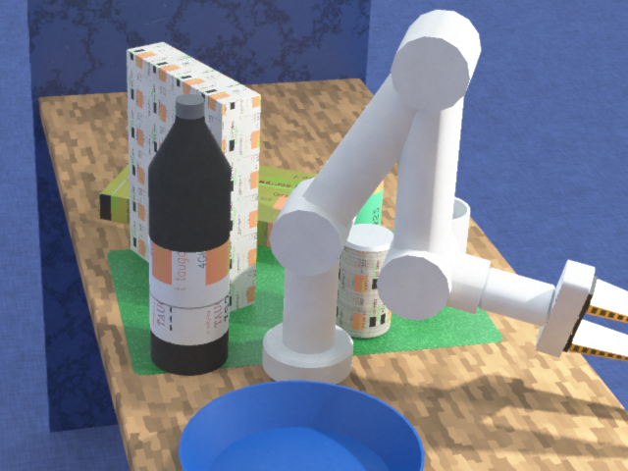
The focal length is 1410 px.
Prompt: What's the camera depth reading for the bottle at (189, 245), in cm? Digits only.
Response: 148

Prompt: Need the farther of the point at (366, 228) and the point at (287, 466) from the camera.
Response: point at (366, 228)

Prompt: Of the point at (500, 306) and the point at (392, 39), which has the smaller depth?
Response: point at (500, 306)

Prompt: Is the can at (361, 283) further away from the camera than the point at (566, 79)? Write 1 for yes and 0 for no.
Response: 0

